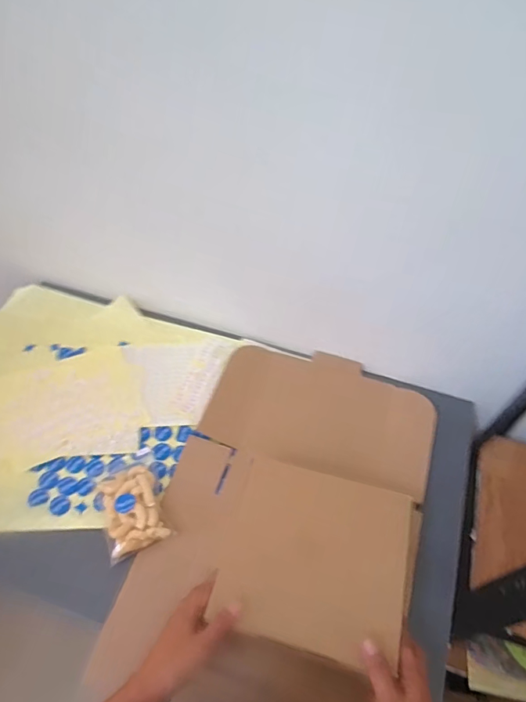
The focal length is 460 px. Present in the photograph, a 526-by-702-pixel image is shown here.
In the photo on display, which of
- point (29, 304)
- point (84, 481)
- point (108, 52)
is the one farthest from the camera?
point (108, 52)

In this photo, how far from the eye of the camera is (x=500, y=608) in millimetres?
575

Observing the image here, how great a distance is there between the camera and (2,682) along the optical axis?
1.256 metres

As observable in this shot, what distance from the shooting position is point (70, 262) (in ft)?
5.236

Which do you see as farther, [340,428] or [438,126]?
[438,126]

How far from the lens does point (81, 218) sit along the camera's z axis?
154.4 cm

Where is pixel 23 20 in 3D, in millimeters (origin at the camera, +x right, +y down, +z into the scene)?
(-589, -789, 1234)

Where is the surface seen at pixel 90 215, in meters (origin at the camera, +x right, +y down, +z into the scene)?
(-0.560, -0.423, 1.548)

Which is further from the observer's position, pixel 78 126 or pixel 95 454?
pixel 78 126

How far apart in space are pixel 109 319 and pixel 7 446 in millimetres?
279

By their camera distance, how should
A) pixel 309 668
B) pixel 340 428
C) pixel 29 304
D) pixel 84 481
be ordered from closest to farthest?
pixel 309 668 < pixel 84 481 < pixel 340 428 < pixel 29 304

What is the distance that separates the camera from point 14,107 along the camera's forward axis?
4.294 ft

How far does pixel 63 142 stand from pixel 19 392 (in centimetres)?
98.6

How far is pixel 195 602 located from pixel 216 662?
136mm

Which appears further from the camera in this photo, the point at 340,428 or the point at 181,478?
the point at 340,428

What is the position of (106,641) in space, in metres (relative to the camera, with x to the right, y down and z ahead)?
(-0.189, 0.349, 0.502)

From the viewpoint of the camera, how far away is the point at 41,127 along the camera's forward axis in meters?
1.370

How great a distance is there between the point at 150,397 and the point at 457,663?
2.474 ft

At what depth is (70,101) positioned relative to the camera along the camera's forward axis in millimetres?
1341

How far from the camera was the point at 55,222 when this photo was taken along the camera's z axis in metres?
1.518

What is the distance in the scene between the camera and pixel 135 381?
737mm

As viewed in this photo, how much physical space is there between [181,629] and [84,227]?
55.19 inches

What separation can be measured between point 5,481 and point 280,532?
0.399m
